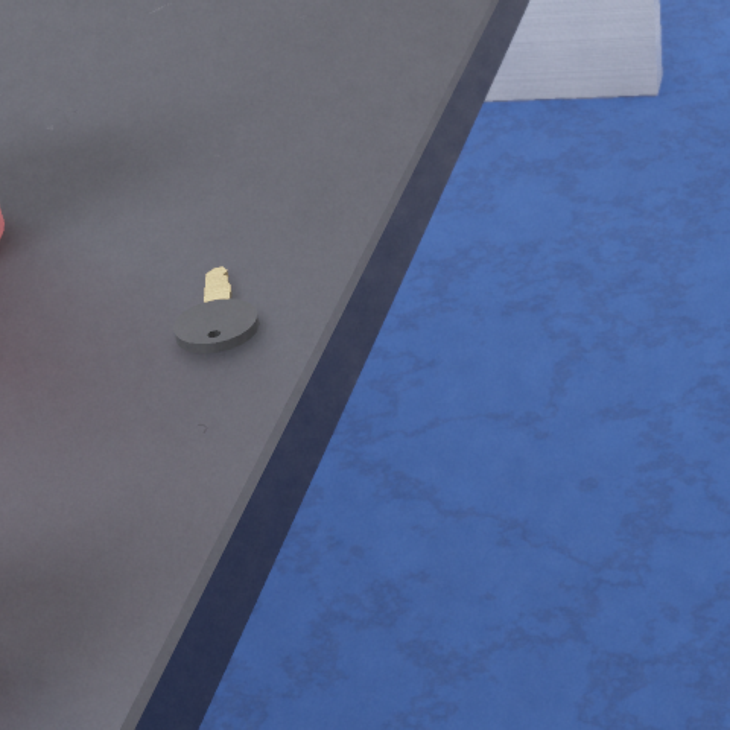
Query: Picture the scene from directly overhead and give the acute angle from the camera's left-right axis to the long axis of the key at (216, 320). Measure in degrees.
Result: ~68°
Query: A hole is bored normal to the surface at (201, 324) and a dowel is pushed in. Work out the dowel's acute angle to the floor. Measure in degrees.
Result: ~90°
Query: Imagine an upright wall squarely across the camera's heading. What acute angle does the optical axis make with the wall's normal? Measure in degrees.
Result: ~32°
